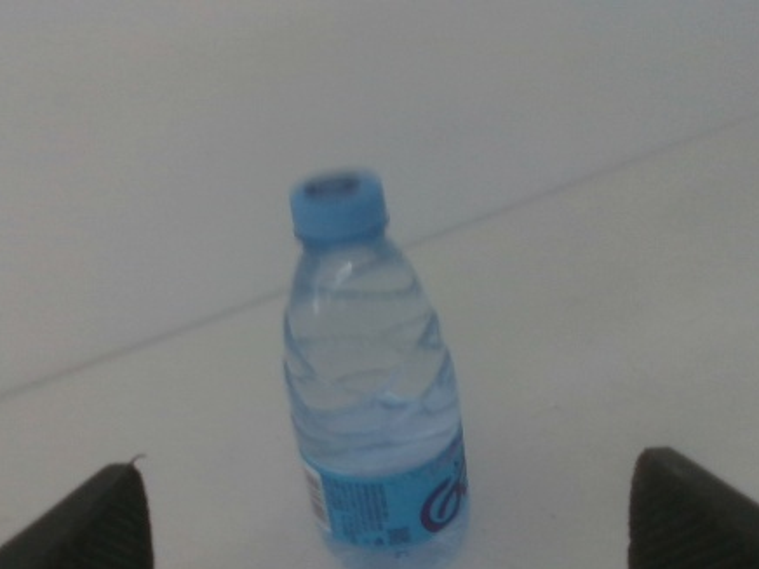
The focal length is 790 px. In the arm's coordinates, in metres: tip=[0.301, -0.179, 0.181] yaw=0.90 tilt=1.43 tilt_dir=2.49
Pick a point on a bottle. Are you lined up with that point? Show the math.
Bottle: at (399, 493)
Where the gripper would land if lowered vertically: below the picture
Gap right in the picture ~ -0.005 m
Gap up in the picture ~ 0.132 m
Picture right, in the arm's axes = (cos(yaw), sin(yaw)) = (cos(0.90), sin(0.90)) = (0.622, 0.783)
Picture up, in the arm's axes = (-sin(yaw), cos(yaw)) = (-0.783, 0.622)
Move = gap right * picture right + gap up * picture up = -0.005 * (0.622, 0.783) + 0.132 * (-0.783, 0.622) = (-0.106, 0.078) m
New position = tip + move = (0.301, -0.179) + (-0.106, 0.078) = (0.195, -0.101) m
Distance to move = sqrt((-0.106)**2 + 0.078**2) = 0.132 m
Lined up (within 0.02 m)? 0.132 >= 0.02, so no
